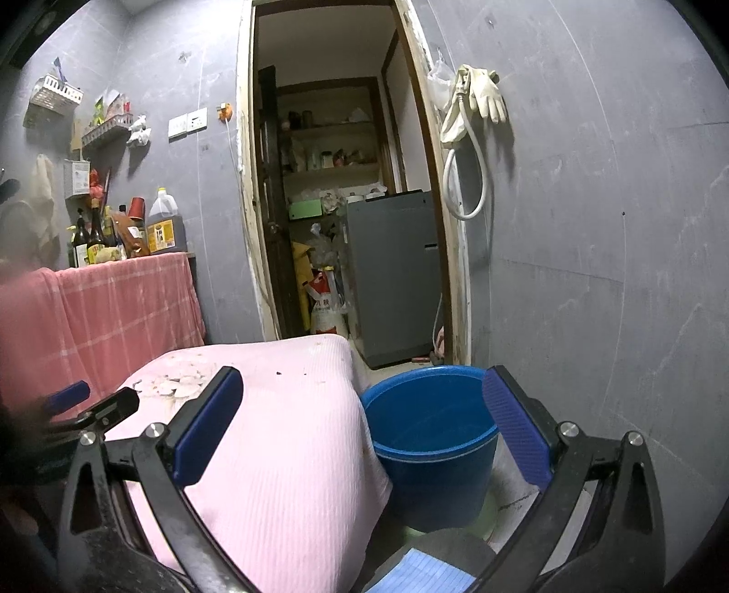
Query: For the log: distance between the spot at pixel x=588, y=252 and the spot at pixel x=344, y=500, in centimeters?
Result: 67.9 cm.
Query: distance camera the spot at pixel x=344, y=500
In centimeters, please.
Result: 21.1 cm.
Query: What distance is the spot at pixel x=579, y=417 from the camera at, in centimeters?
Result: 52.2 cm.
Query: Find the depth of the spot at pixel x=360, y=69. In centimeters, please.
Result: 178.8 cm.
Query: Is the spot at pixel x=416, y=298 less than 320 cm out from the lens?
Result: Yes.
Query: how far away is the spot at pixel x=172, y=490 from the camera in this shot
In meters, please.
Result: 0.041 m.
